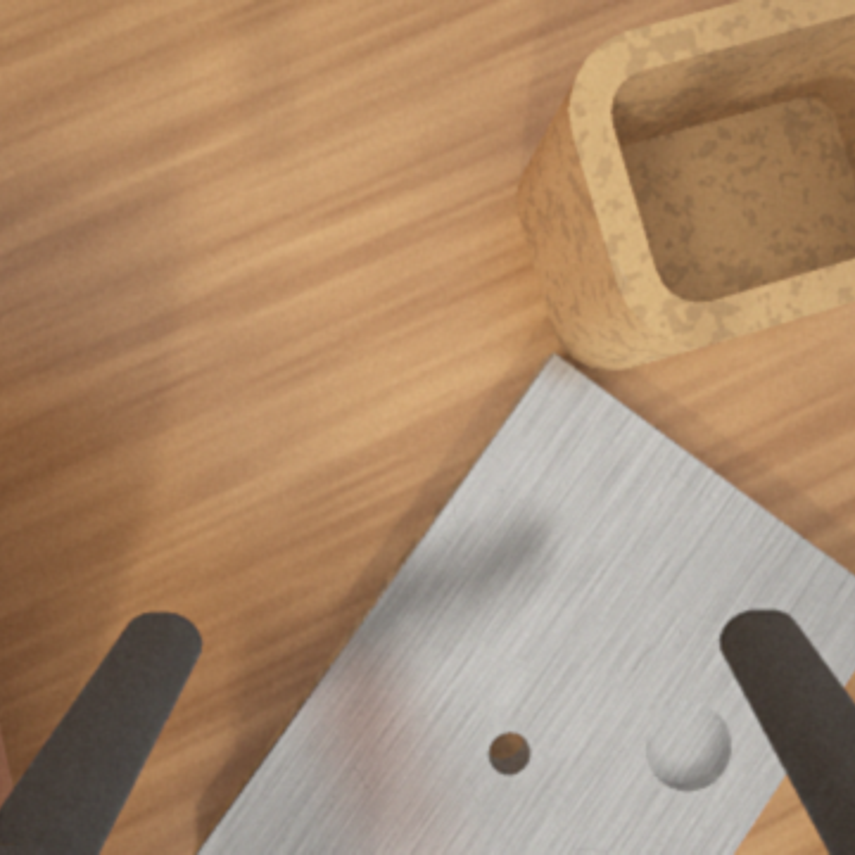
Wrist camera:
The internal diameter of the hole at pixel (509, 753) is 1.0 cm.
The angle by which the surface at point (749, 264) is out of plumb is 90 degrees.
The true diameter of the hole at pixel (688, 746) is 2.2 cm.
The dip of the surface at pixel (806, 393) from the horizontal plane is 0 degrees.
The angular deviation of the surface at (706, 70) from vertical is 0 degrees.
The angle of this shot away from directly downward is 4 degrees.
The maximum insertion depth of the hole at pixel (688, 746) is 0.5 cm.
